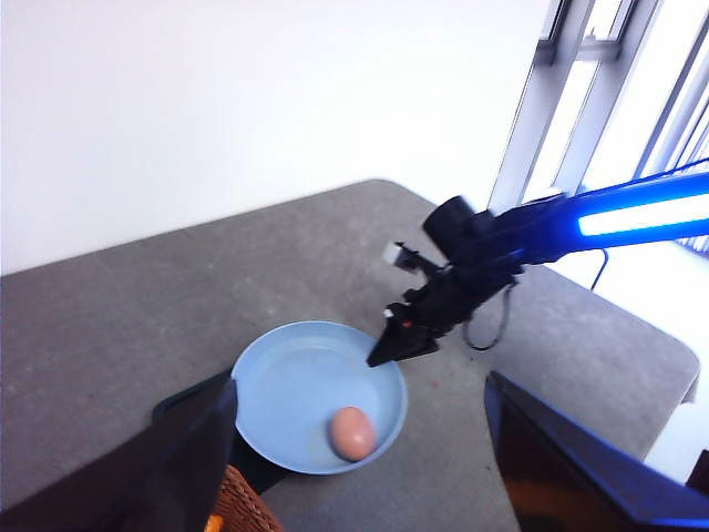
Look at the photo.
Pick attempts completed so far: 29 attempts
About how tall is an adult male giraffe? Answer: An adult male giraffe is usually about 5 to 5.5 metres tall.
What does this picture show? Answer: It shows a black robot arm reaching toward a light-blue plate that holds a pinkish-brown egg on a grey table.
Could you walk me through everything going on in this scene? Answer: A light-blue plate with a pinkish-brown egg on it sits on a grey table, partly over a flat black object. A black robot arm with a glowing blue-white band reaches in from the right, its tip near the plate. The dark fingers of the camera's own gripper frame the bottom, with part of a brown woven item between them, and there is a white wall and bright windows behind.
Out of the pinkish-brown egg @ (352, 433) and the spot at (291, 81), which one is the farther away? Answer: the spot at (291, 81)
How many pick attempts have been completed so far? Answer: 29 pick attempts have been completed so far.
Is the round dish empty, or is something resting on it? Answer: It isn't empty; a pinkish-brown, egg-shaped object is resting on it.
